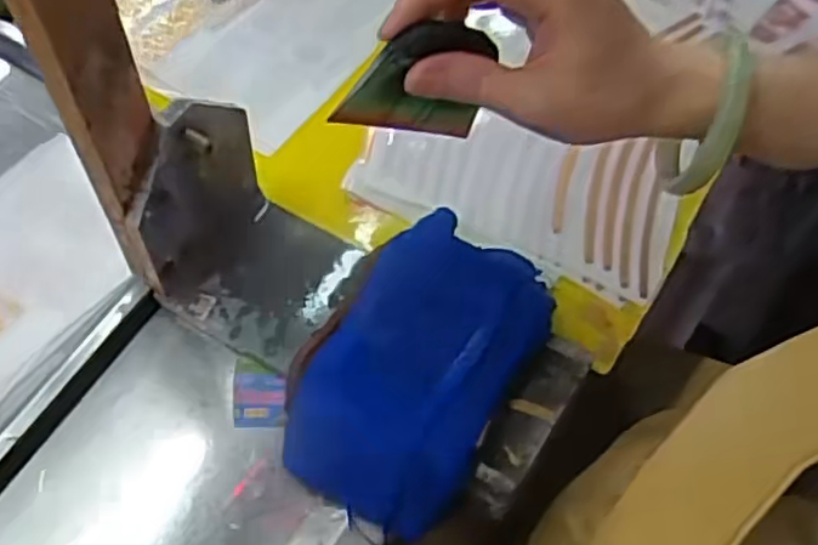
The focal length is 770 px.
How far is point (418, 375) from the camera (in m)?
0.425
